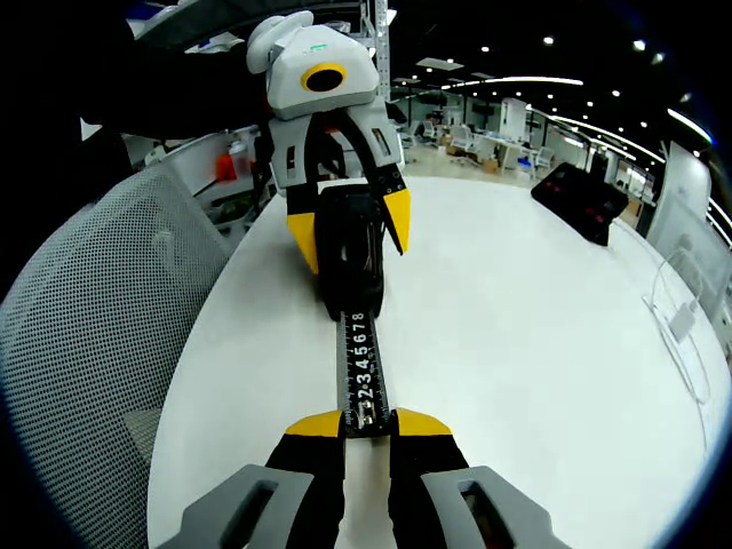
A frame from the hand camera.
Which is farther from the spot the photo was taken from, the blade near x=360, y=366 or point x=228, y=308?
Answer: Point x=228, y=308, it's more distant.
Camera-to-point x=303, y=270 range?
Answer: Maybe 231 mm.
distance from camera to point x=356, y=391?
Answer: Maybe 125 mm.
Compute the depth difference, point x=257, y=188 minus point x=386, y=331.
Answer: 818 mm farther.
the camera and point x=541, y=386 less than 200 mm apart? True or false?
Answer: true
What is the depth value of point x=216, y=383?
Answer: 134 mm.
